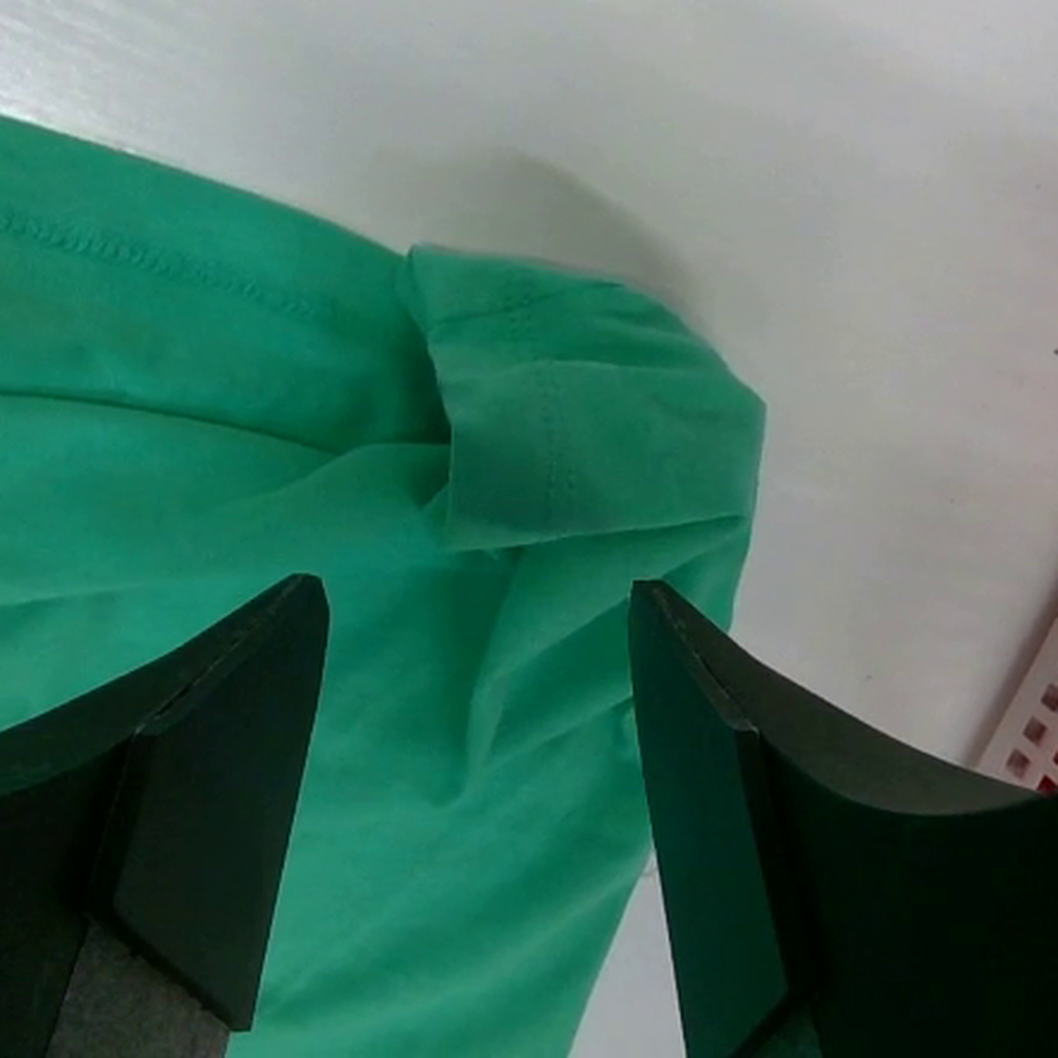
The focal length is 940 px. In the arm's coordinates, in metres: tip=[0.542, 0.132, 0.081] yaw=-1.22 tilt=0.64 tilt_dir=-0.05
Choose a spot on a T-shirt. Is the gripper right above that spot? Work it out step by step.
T-shirt: pixel (63, 390)
Where the gripper would land: (456, 570)
Error right in the picture: about -0.066 m
Error up in the picture: about 0.027 m
Picture right, in the arm's axes = (cos(yaw), sin(yaw)) = (cos(-1.22), sin(-1.22)) = (0.344, -0.939)
Picture up, in the arm's axes = (-sin(yaw), cos(yaw)) = (0.939, 0.344)
Move = error right * picture right + error up * picture up = -0.066 * (0.344, -0.939) + 0.027 * (0.939, 0.344) = (0.003, 0.071) m
New position = tip + move = (0.542, 0.132) + (0.003, 0.071) = (0.545, 0.203) m
Length of the move = sqrt(0.003^2 + 0.071^2) = 0.071 m
Lined up (within 0.02 m)? 0.071 >= 0.02, so no
